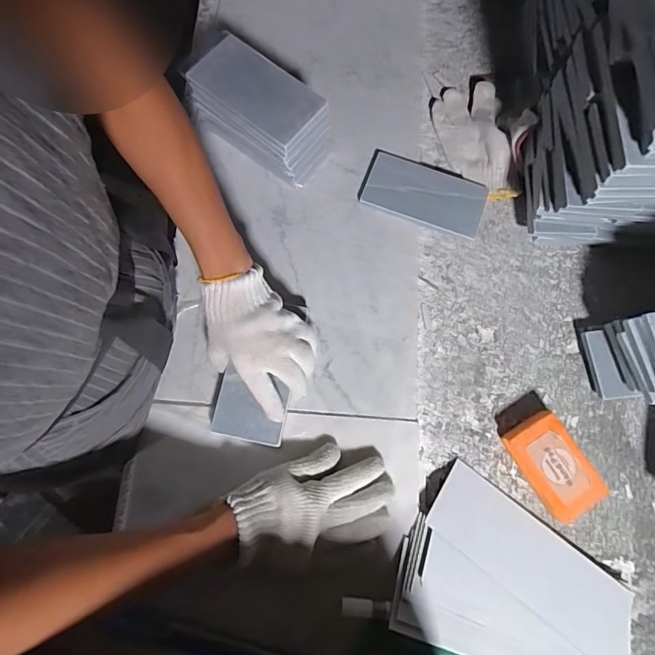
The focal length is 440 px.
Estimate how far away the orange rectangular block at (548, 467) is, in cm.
46.2
